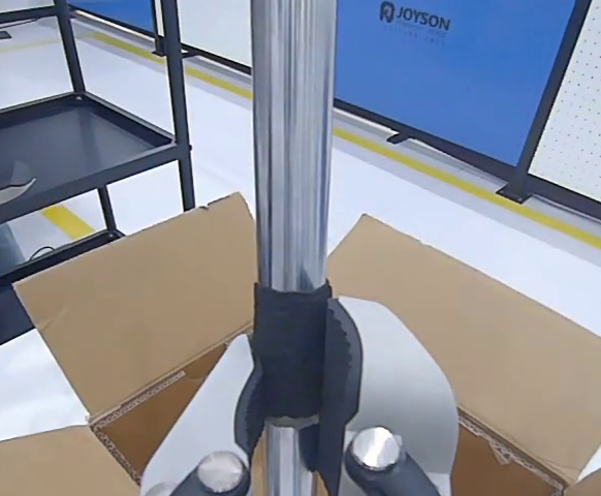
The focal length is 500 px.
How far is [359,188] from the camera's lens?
2.300 metres

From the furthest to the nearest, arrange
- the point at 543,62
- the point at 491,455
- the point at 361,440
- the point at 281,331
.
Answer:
the point at 543,62, the point at 491,455, the point at 281,331, the point at 361,440

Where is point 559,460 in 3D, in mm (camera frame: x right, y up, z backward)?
(195, -164, -356)

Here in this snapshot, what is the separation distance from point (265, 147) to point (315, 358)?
48 mm

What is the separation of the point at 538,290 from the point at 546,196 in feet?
2.404

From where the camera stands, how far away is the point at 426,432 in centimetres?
8.9

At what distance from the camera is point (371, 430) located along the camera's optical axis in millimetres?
84

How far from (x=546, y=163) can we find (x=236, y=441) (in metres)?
2.485

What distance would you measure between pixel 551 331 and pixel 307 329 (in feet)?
1.210

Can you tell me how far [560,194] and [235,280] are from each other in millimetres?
2218

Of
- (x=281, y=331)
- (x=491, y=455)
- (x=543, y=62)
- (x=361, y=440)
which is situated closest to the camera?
(x=361, y=440)

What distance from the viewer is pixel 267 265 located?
4.32 inches

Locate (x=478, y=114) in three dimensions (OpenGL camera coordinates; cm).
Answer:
(82.0, 60.4, -240.8)

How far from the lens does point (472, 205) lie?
2.271 metres

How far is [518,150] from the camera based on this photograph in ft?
7.663

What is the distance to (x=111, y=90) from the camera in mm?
2828

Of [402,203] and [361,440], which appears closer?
[361,440]

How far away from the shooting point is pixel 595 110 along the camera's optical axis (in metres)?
2.077

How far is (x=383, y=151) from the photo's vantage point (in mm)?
2680

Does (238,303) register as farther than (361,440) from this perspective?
Yes

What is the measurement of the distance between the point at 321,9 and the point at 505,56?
2.441 meters

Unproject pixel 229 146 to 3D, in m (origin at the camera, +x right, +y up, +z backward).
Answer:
(-0.357, 0.451, -2.459)

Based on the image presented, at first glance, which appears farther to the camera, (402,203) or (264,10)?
(402,203)
